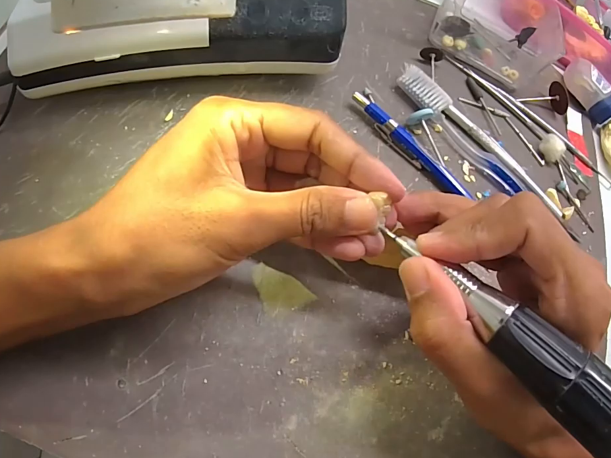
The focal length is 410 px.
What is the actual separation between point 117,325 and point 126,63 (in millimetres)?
141

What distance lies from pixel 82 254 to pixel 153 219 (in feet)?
0.096

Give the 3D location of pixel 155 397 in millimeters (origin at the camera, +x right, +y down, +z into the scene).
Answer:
(-71, 77, 169)

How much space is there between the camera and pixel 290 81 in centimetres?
24.8

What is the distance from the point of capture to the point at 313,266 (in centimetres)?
20.6

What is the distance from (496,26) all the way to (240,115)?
290 mm

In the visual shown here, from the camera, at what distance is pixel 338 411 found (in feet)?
0.594

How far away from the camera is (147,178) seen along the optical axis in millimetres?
139

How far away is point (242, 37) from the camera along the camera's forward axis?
0.197 m

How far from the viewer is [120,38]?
183mm

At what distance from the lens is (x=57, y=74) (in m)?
0.191

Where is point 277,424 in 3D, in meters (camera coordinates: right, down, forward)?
(-0.013, 0.091, 0.175)

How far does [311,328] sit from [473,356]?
87 millimetres

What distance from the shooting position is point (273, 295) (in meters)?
0.197

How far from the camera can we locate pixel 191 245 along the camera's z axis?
134 mm

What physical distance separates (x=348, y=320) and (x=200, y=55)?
0.527 feet

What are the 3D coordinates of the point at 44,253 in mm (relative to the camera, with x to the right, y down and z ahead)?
(-96, 5, 128)
